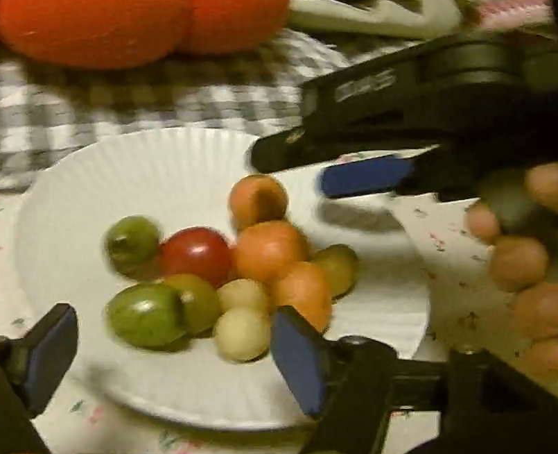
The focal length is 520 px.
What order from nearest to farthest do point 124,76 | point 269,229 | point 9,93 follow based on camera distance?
point 269,229
point 9,93
point 124,76

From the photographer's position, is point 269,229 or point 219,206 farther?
point 219,206

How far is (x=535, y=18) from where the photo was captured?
1.914 ft

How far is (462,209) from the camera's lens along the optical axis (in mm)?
404

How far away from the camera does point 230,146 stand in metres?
0.329

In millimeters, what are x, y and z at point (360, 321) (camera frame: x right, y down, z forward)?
(41, 47, 254)

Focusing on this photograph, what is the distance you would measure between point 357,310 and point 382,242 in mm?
49

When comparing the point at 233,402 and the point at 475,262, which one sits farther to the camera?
the point at 475,262

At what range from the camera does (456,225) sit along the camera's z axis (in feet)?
1.270

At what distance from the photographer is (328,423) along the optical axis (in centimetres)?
7.7

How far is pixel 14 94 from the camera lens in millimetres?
299

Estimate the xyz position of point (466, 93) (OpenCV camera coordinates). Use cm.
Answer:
(5.8, -3.9, 14.7)

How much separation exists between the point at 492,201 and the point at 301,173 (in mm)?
157

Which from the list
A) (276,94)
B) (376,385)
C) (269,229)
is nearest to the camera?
(376,385)

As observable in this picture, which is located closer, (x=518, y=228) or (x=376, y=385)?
(x=376, y=385)

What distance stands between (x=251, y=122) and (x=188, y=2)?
0.326 ft

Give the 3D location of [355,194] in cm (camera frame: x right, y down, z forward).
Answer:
(4.1, -1.7, 27.4)

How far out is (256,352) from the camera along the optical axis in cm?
22.5

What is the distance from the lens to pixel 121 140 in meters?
0.302

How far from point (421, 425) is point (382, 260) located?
0.093 m

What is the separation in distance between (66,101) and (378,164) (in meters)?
0.206

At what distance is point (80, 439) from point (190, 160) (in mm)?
186

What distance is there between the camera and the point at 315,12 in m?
0.552
